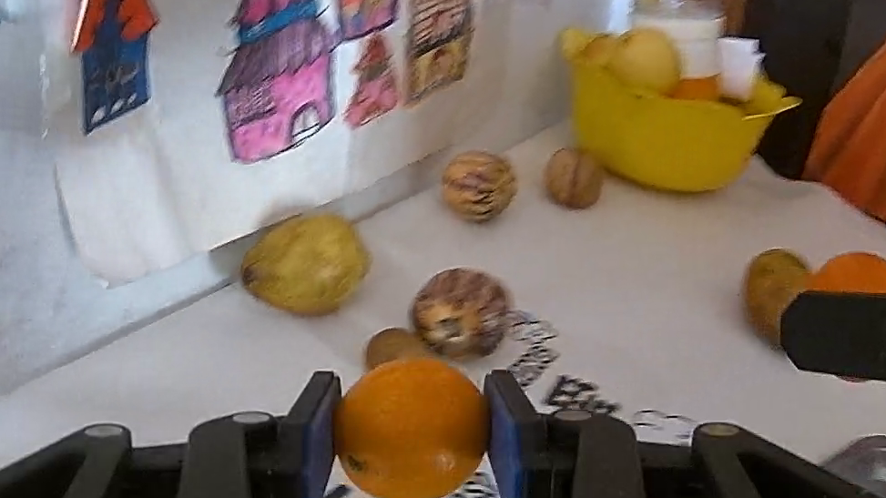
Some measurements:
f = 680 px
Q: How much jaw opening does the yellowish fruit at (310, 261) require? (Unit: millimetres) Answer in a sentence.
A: The yellowish fruit at (310, 261) has a width of 62 mm.
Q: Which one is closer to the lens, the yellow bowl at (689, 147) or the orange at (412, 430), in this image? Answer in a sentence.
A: Out of the yellow bowl at (689, 147) and the orange at (412, 430), closest to the camera is the orange.
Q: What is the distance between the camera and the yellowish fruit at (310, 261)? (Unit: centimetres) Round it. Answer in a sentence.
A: Looking through the camera, the yellowish fruit at (310, 261) is about 35 cm away.
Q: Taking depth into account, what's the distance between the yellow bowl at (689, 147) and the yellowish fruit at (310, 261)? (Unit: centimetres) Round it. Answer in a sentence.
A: The distance of the yellow bowl at (689, 147) from the yellowish fruit at (310, 261) is about 33 cm.
